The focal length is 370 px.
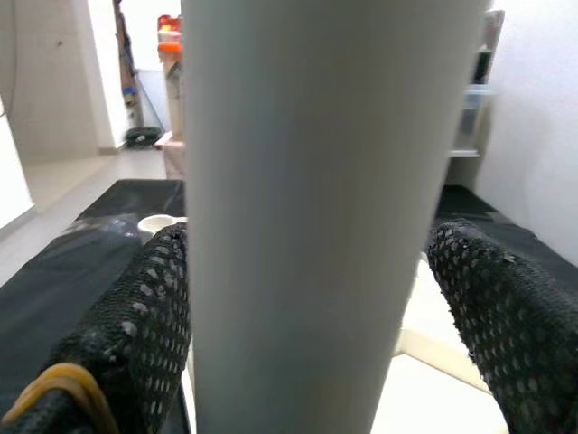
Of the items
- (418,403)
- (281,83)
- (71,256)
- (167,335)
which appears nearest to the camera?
(281,83)

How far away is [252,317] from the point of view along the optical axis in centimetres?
5.9

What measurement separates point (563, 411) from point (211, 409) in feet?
0.195

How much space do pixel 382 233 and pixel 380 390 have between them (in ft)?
0.120

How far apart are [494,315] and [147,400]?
66 millimetres

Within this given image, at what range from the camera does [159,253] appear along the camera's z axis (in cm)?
7.8

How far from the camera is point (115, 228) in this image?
67.7 centimetres

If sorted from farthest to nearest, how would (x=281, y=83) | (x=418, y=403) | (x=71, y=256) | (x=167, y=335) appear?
(x=71, y=256), (x=418, y=403), (x=167, y=335), (x=281, y=83)

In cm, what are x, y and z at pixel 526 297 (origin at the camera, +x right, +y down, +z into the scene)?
(4.3, 1.5, 6.6)

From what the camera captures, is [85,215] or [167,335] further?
[85,215]

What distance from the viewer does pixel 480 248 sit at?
0.270 feet

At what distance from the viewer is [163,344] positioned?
6.6 cm

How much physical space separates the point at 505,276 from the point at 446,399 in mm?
307

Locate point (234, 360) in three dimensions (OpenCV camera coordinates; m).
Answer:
(-0.010, 0.025, 0.062)

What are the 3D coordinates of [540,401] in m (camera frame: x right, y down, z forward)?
(0.041, 0.031, 0.061)

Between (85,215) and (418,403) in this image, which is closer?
(418,403)

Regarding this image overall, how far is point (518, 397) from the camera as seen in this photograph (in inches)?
2.57

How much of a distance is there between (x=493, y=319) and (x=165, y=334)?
0.063 m

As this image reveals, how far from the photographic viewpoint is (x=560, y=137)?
25.19 inches

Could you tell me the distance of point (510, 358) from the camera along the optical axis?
0.218ft

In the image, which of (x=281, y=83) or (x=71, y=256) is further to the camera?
(x=71, y=256)

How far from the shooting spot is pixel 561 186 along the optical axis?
640mm
